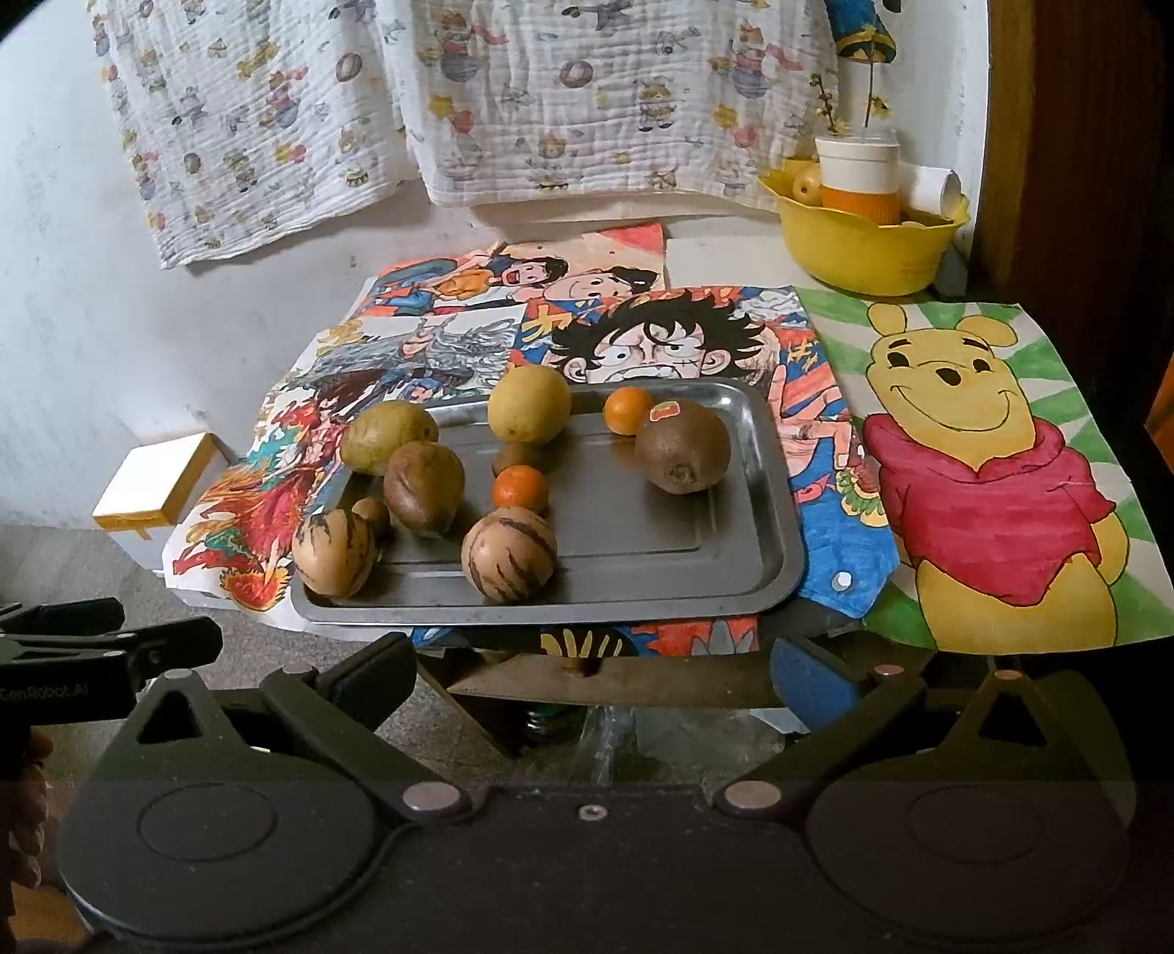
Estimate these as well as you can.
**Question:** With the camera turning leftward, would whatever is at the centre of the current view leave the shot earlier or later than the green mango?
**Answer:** earlier

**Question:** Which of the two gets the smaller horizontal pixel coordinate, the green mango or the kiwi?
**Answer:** the green mango

